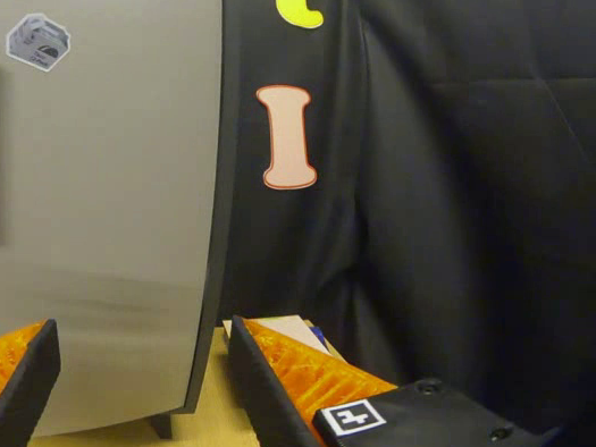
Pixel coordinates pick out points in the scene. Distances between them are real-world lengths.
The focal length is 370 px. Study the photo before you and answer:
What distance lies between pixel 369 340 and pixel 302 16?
112.3 cm

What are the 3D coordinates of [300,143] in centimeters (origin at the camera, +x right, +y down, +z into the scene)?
(1.3, -24.6, 99.4)

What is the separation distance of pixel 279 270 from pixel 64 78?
35.43 inches

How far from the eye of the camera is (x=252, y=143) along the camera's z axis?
2.960ft

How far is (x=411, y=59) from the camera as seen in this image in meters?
0.906

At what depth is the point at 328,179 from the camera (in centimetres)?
108.8

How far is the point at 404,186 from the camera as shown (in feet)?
3.211

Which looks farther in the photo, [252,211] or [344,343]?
[344,343]

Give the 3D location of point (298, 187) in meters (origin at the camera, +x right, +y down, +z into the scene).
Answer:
(0.001, -0.111, 1.017)

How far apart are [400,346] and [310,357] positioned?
95.4cm

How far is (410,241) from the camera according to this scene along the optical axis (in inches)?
38.01

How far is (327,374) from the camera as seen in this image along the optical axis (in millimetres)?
115

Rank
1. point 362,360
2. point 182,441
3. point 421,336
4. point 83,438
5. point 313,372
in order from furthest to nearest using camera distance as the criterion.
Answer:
point 362,360 > point 421,336 > point 182,441 > point 83,438 > point 313,372

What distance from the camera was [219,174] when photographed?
0.325 m

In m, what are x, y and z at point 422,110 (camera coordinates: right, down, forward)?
(0.364, -0.312, 0.910)

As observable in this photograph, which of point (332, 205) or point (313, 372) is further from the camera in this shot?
point (332, 205)

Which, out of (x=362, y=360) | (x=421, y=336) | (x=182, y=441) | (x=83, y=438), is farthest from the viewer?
(x=362, y=360)

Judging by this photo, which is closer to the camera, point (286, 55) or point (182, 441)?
point (182, 441)

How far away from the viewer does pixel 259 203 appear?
0.946 m

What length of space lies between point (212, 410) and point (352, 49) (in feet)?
3.828

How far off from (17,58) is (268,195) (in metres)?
0.798

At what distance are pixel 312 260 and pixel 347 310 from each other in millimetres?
232

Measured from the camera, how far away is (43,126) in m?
0.202
